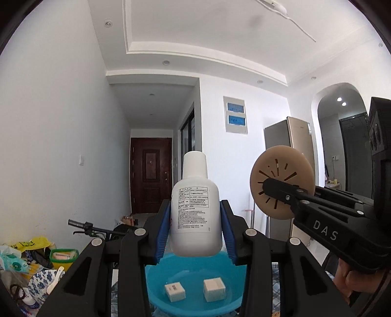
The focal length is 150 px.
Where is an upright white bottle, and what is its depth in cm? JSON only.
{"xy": [195, 219], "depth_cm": 9.2}
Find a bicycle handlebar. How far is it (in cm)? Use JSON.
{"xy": [88, 228], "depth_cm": 62.4}
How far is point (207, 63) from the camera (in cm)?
185.4
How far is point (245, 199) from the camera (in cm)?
186.0
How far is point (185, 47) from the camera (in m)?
1.70
